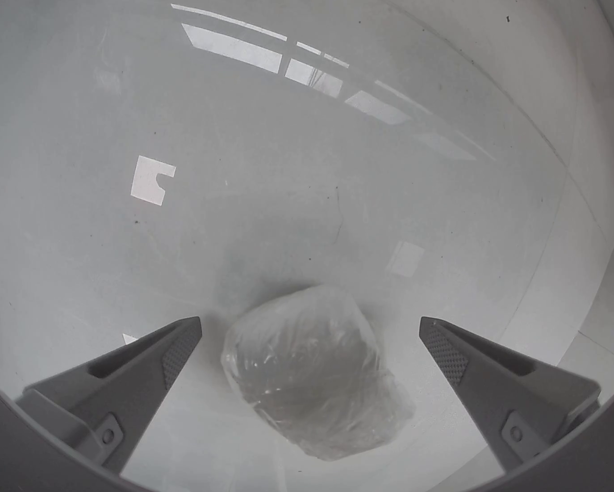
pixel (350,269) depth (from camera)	122 millimeters
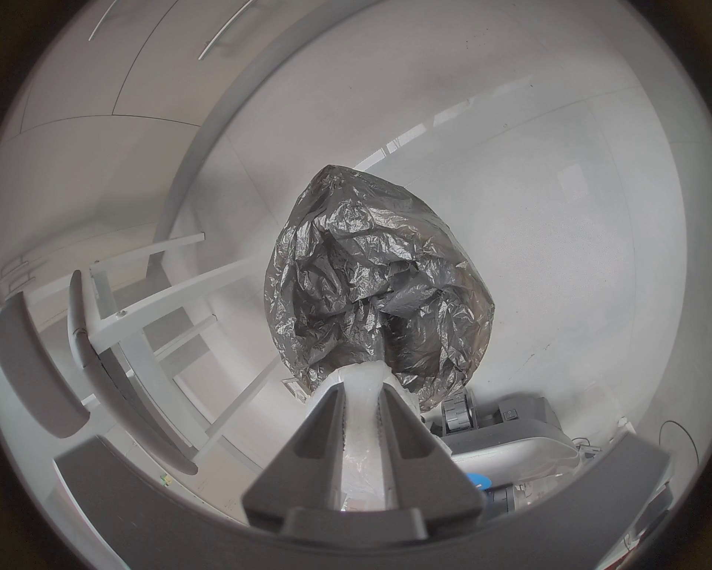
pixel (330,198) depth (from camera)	154 millimeters
